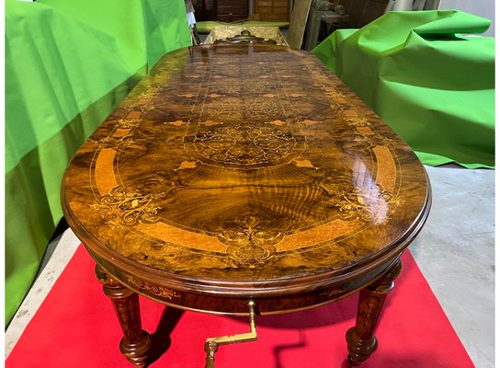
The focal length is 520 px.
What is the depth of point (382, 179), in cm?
171.6
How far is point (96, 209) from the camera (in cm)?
156.6
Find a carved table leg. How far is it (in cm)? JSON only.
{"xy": [369, 316], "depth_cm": 178.7}
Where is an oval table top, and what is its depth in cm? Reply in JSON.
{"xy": [244, 183], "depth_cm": 169.5}
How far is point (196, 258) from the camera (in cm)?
140.1
